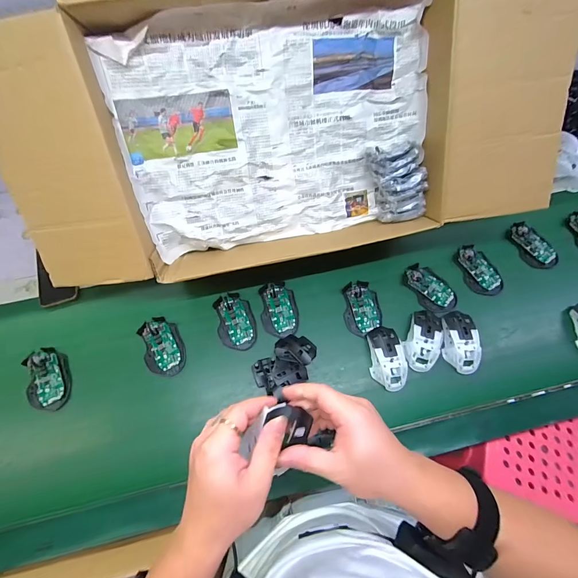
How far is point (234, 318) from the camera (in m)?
0.623
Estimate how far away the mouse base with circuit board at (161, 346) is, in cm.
61.3
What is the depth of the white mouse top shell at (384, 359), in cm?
60.0
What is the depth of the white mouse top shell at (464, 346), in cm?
61.1
